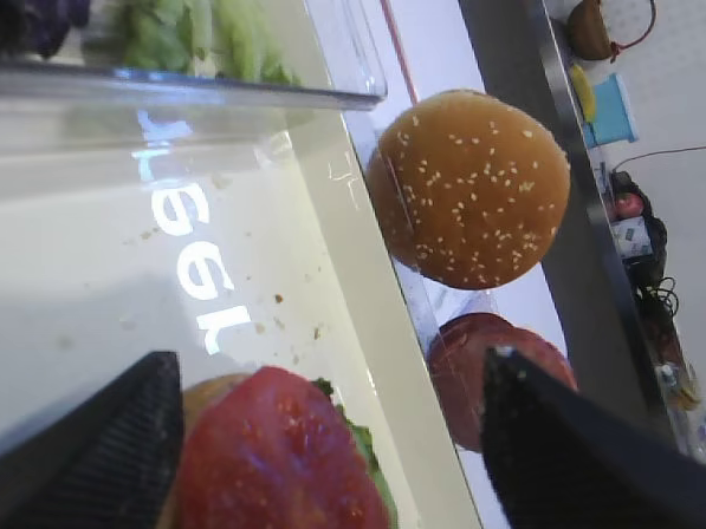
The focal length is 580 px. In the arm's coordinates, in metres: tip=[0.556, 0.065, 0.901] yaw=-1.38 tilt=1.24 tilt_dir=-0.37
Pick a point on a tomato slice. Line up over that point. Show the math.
Tomato slice: pixel (278, 492)
Spot straight below the gripper: (214, 415)
Error right in the picture ≈ 0.020 m
Error up in the picture ≈ -0.015 m
Picture right, in the arm's axes = (cos(yaw), sin(yaw)) = (cos(-1.38), sin(-1.38)) = (0.190, -0.982)
Picture up, in the arm's axes = (-sin(yaw), cos(yaw)) = (0.982, 0.190)
Move = error right × picture right + error up × picture up = 0.020 × (0.190, -0.982) + (-0.015) × (0.982, 0.190) = (-0.011, -0.022) m
Goal = tip + move = (0.556, 0.065) + (-0.011, -0.022) = (0.545, 0.043) m
Distance to move = √((-0.011)² + (-0.022)²) = 0.025 m
Lined up before the move (within 0.02 m)? 0.025 ≥ 0.02, so no
